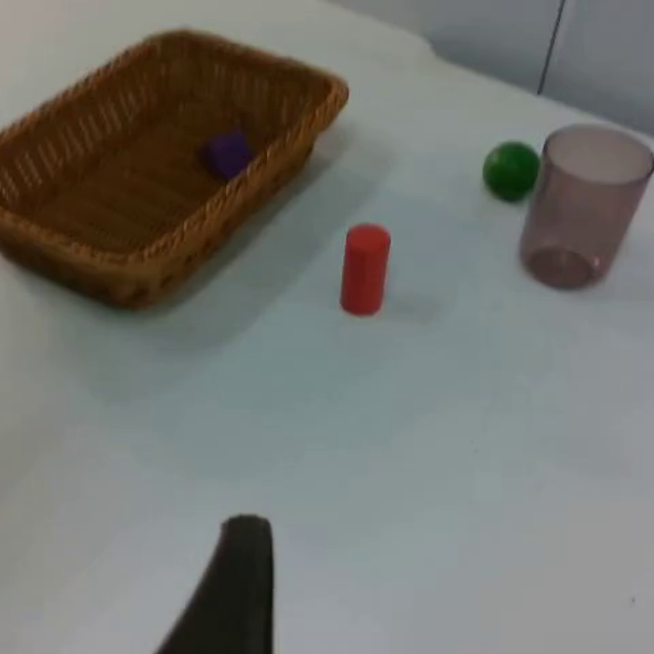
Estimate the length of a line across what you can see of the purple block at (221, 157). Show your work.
Real span ≈ 3.8 cm
Edges: (207, 165), (248, 145)
Apparent span = √((248 − 207)² + (165 − 145)²) = 46 px
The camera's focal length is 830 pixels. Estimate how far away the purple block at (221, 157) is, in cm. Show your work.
Depth = focal length × real span ÷ apparent span = 830 × 3.8 ÷ 46 = 68.6 cm
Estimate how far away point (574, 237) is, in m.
0.56
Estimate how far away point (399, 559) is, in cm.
44.8
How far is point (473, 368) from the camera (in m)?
0.54
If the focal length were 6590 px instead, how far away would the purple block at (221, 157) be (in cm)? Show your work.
Depth = focal length × real span ÷ apparent span = 6590 × 3.8 ÷ 46 = 544.4 cm
